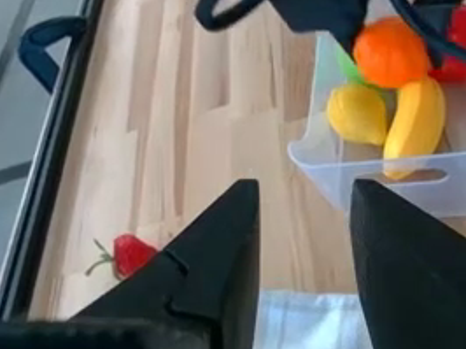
Should a gripper that must stay clear of the banana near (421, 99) avoid moving left from the strawberry near (132, 251), as seen by the camera? Answer: No.
One person says the strawberry near (132, 251) is left of the banana in the camera view; another says right. Which word did the correct person use: right or left? Answer: Left.
Would you be wrong to say the lemon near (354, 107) is in neither the centre nor the right of the picture? Answer: Yes.
If you swept your eyes down from the top edge of the picture, which of the strawberry near (132, 251) or the lemon would you come to first? Answer: The lemon.
